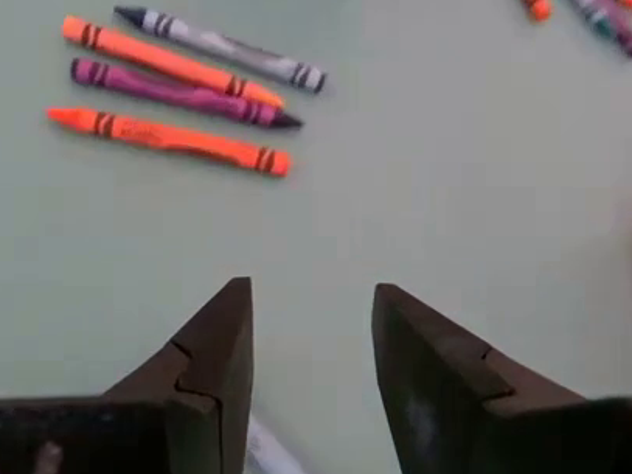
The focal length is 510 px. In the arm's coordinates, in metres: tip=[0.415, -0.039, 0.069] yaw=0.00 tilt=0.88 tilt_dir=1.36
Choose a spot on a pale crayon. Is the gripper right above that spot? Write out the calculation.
Pale crayon: at (275, 463)
Going straight down, the gripper lands at: (256, 368)
Gap right in the picture ≈ 0.005 m
Gap up in the picture ≈ -0.028 m
Picture right, in the arm's axes = (cos(yaw), sin(yaw)) = (cos(0.00), sin(0.00)) = (1.000, 0.000)
Picture up, in the arm's axes = (-sin(yaw), cos(yaw)) = (0.000, 1.000)
Move = gap right * picture right + gap up * picture up = 0.005 * (1.000, 0.000) + (-0.028) * (0.000, 1.000) = (0.005, -0.028) m
Goal = tip + move = (0.415, -0.039) + (0.005, -0.028) = (0.420, -0.067) m
Length of the move = sqrt(0.005^2 + (-0.028)^2) = 0.028 m
Lined up (within 0.02 m)? 0.028 >= 0.02, so no
